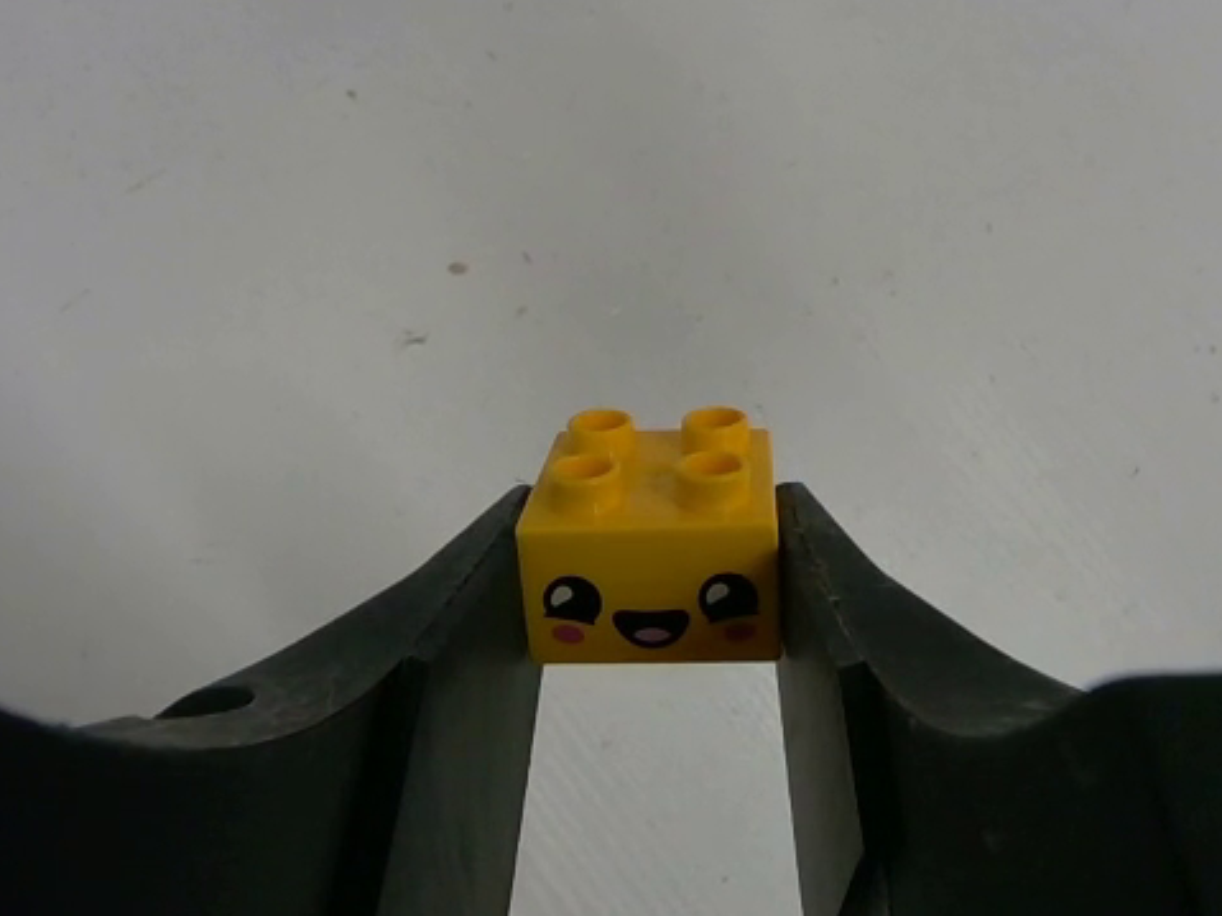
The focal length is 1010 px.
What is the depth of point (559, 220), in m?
0.334
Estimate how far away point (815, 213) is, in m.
0.352
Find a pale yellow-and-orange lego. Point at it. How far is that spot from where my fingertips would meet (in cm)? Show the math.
Where the fingertips would meet: at (660, 507), depth ~ 14.9 cm
Pale yellow-and-orange lego: at (649, 524), depth ~ 12.2 cm
Ahead = object depth - fingertip depth = 12.2 - 14.9 = -2.7 cm
Right of the fingertips ~ 0.0 cm
Down from the fingertips ~ -0.1 cm
Total distance = sqrt(ahead**2 + right**2 + down**2) = sqrt((-2.7)**2 + 0.0**2 + (-0.1)**2) = 2.7 cm
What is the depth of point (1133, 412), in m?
0.356
